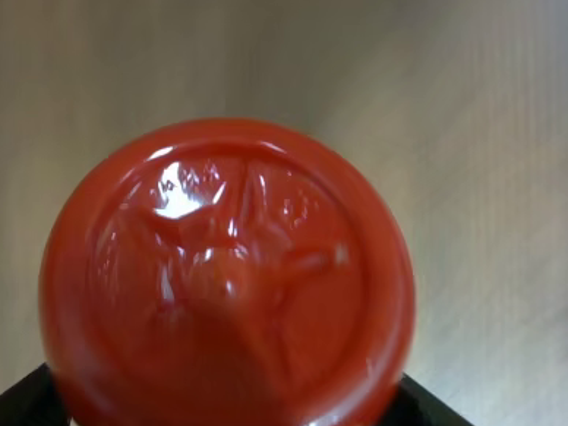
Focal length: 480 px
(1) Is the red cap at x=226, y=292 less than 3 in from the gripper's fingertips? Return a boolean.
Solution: True
